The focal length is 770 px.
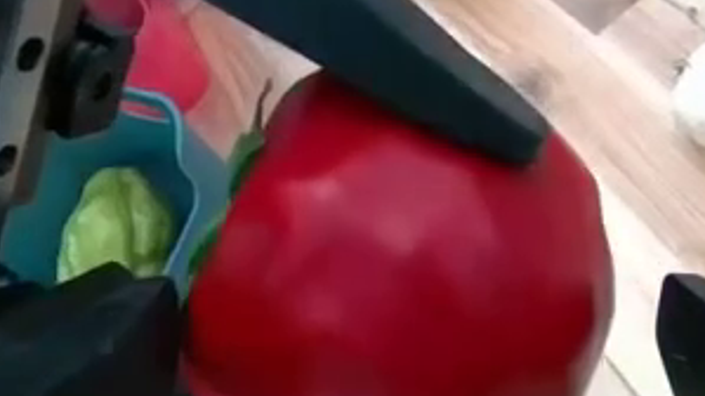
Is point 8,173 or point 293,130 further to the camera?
point 8,173

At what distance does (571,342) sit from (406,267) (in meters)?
0.025

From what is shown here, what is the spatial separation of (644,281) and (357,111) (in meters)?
0.232

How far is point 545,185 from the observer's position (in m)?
0.101

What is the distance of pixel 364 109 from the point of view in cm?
10.1

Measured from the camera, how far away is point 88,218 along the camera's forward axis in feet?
1.380

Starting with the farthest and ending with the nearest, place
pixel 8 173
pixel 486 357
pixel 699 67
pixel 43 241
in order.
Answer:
pixel 43 241 > pixel 699 67 > pixel 8 173 > pixel 486 357

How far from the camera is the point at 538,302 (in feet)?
0.316

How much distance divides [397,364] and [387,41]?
0.129 feet

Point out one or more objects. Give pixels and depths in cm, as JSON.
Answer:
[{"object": "tomato", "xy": [397, 307], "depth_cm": 9.3}]

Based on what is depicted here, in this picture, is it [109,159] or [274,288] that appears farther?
[109,159]

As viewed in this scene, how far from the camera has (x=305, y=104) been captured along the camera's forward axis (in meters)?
0.107

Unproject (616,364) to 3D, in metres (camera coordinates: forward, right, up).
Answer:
(0.292, 0.100, -0.063)

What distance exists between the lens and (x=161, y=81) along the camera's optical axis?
0.476 m

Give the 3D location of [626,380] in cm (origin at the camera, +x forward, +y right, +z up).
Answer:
(28.8, 10.2, -6.8)

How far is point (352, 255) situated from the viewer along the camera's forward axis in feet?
0.307

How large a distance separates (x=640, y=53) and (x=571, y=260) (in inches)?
10.74

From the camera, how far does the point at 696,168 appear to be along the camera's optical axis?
0.307 m
